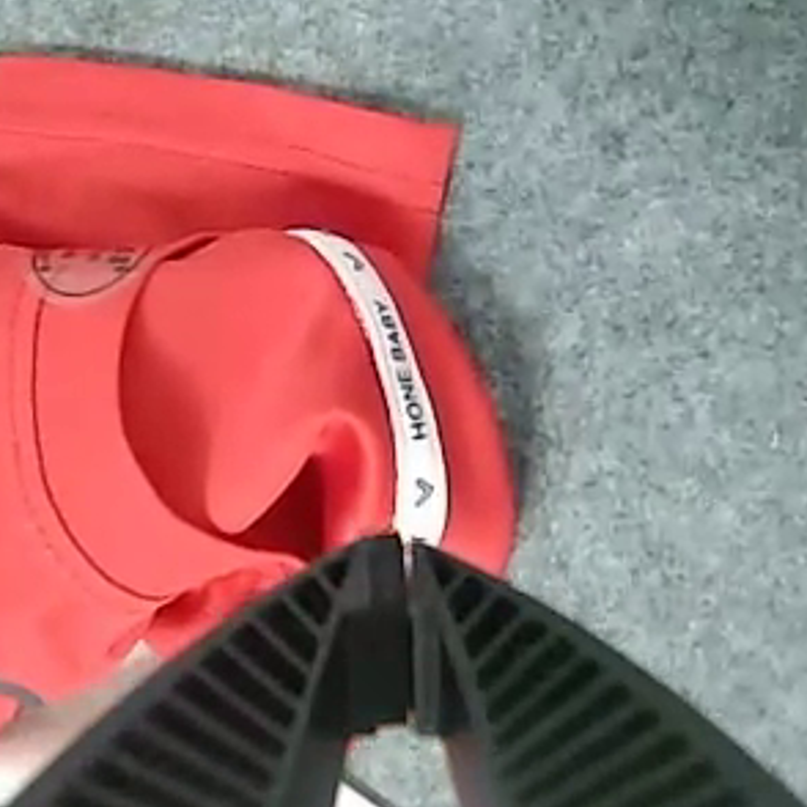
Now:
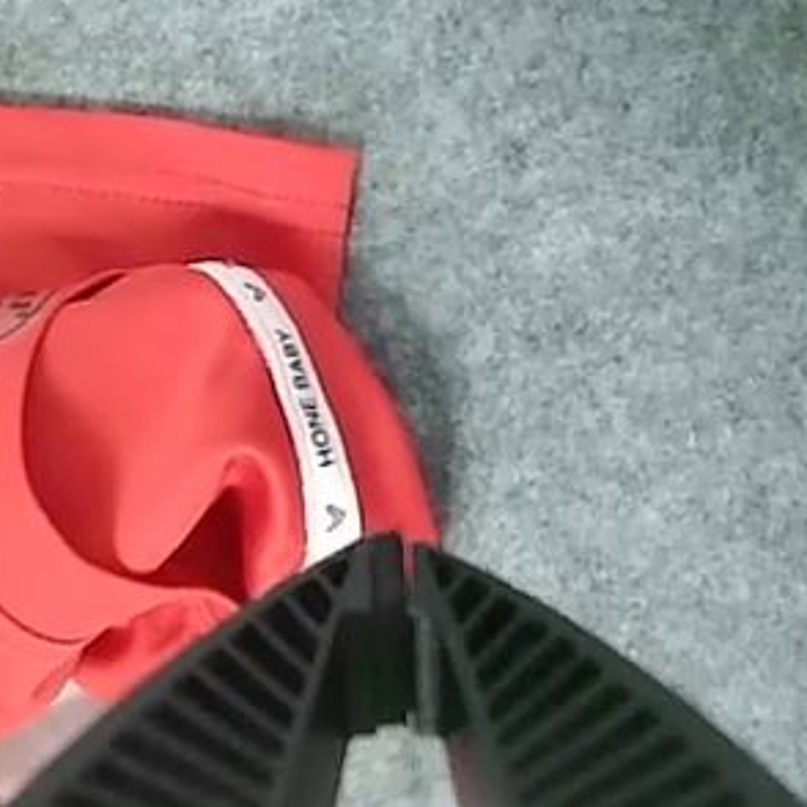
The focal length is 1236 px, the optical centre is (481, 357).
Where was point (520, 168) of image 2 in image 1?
[617, 157]
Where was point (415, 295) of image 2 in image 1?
[504, 277]
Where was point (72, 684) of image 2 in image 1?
[142, 644]
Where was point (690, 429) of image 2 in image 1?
[773, 430]
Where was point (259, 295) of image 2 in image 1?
[358, 265]
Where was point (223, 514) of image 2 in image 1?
[308, 482]
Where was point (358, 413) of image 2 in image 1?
[449, 389]
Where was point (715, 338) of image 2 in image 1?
[804, 340]
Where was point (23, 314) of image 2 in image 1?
[121, 268]
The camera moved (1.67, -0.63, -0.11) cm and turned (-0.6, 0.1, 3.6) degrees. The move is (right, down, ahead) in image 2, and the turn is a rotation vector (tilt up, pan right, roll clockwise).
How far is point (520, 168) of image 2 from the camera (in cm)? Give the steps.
Same point in image 1: (617, 157)
Lens distortion: small
Corrected for the turn = (617, 157) rotated by (0.6, -0.1, -3.6) degrees = (602, 136)
Parallax in x = 602 - 520 = 82 px
Pixels from centre = 602 - 481 = 121 px
Depth = (focal length * move right - pixels from centre * move ahead) / parallax = (1236 * 1.67 - 121 * (-0.11)) / 82 = (2064.12 - (-13.31)) / 82 = 2077.43 / 82 = 25.3 cm
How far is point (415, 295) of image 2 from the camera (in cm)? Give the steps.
Same point in image 1: (504, 277)
Lens distortion: small
Corrected for the turn = (504, 277) rotated by (0.6, -0.1, -3.6) degrees = (496, 263)
Parallax in x = 496 - 415 = 81 px
Pixels from centre = 496 - 481 = 15 px
Depth = (focal length * move right - pixels from centre * move ahead) / parallax = (1236 * 1.67 - 15 * (-0.11)) / 81 = (2064.12 - (-1.65)) / 81 = 2065.77 / 81 = 25.5 cm
